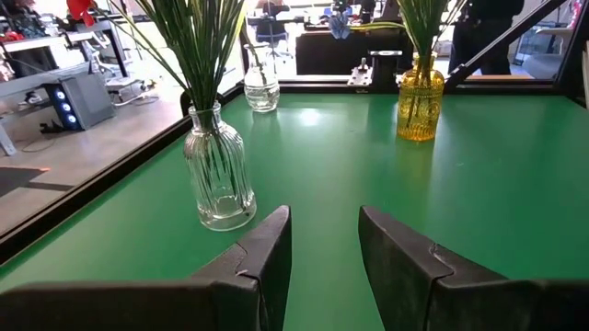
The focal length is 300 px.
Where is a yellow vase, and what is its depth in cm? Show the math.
Pixel: (421, 86)
Edges: (399, 93), (441, 99)
Span in pixels = sqrt((441 - 399)**2 + (99 - 93)**2) = 42 px
True span ~ 6.2 cm
Distance from the camera = focal length * true span / span in pixels = 300 * 6.2 / 42 = 44.3 cm
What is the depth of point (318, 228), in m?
0.310
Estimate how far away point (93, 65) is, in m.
3.097
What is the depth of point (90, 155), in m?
2.464
